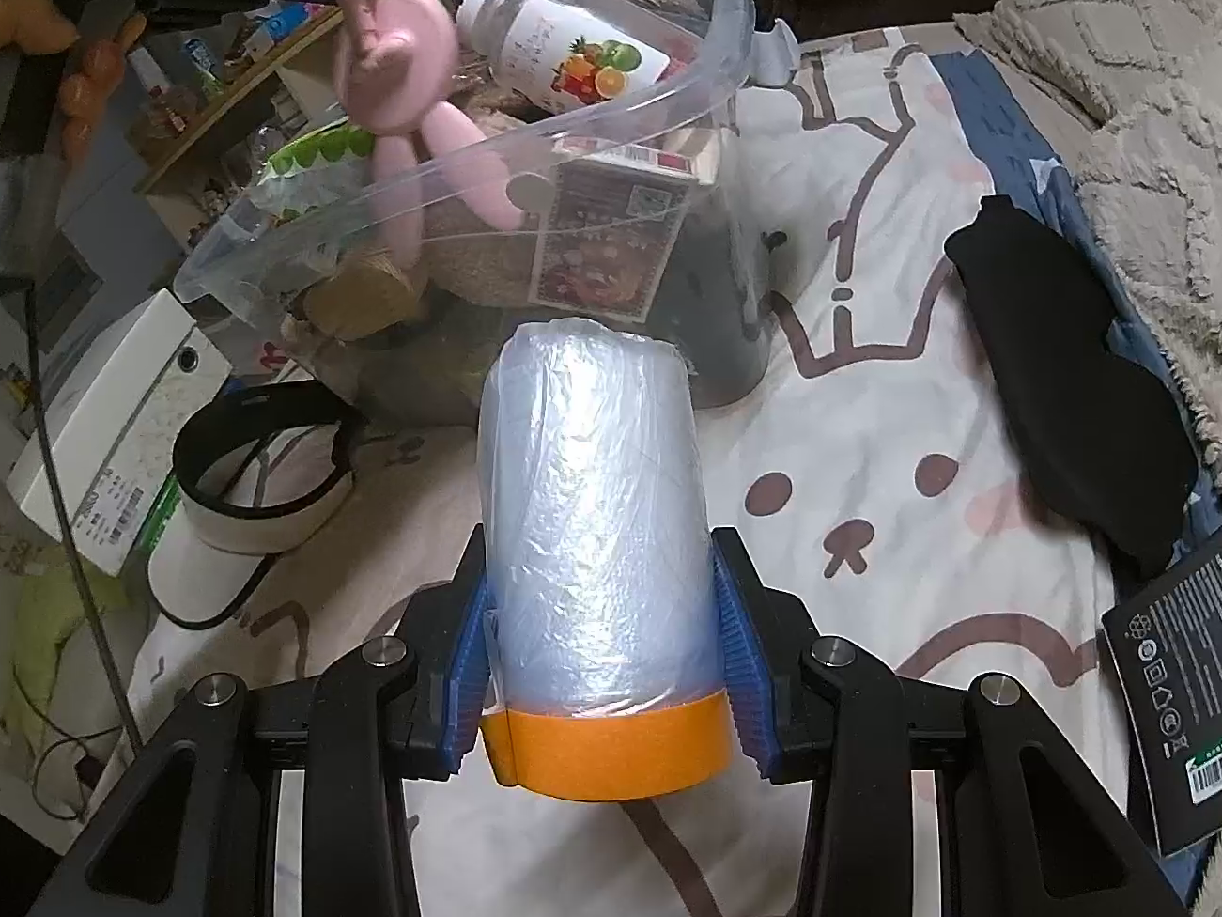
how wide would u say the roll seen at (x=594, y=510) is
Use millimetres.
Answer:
Something like 39 millimetres.
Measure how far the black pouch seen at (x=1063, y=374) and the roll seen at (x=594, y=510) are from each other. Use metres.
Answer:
0.247 metres
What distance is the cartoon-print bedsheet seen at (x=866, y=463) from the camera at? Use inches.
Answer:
About 10.2 inches.
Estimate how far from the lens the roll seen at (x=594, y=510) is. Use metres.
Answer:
Looks like 0.091 metres.
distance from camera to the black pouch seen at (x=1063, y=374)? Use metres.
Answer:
Estimated at 0.208 metres.
